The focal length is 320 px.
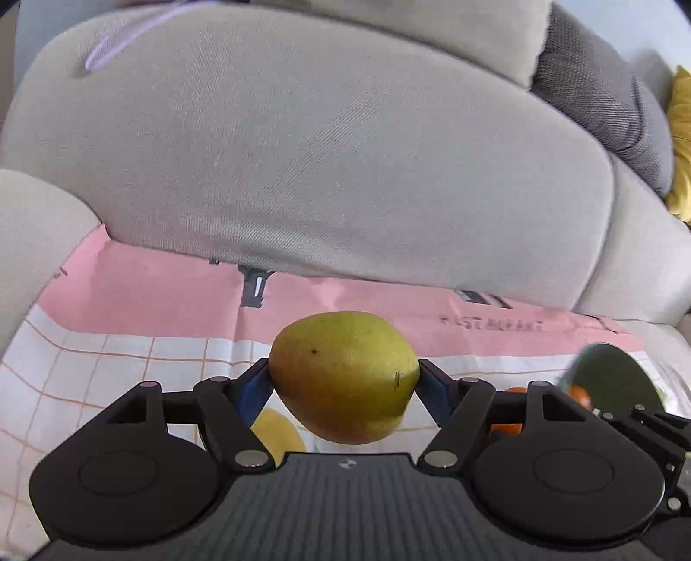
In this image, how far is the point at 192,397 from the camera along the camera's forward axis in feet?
0.289

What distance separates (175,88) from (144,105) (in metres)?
0.039

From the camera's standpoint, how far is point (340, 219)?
1.111 ft

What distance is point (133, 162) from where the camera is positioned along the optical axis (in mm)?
273

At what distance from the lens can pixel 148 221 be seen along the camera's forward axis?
0.306 metres

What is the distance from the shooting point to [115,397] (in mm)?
182

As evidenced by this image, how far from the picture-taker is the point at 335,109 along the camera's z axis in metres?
0.292

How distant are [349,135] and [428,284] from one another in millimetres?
202

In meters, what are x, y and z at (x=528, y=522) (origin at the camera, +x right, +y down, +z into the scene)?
(0.031, 0.041, 0.038)

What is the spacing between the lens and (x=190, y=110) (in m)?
0.264

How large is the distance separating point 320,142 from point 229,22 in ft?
0.606

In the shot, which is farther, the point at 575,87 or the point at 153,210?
the point at 575,87

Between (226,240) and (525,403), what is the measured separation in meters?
0.319

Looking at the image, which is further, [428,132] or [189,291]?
[428,132]

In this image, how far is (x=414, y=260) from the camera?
376mm

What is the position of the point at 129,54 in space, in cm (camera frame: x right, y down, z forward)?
(-24.4, -26.0, 22.2)

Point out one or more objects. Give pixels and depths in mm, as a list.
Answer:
- yellow-green pear (344, 376): 112 mm
- beige sofa (302, 151): 302 mm
- checked cloth (108, 367): 197 mm

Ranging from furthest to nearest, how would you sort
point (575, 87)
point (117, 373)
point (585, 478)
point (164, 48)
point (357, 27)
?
point (575, 87) > point (357, 27) > point (164, 48) > point (117, 373) > point (585, 478)
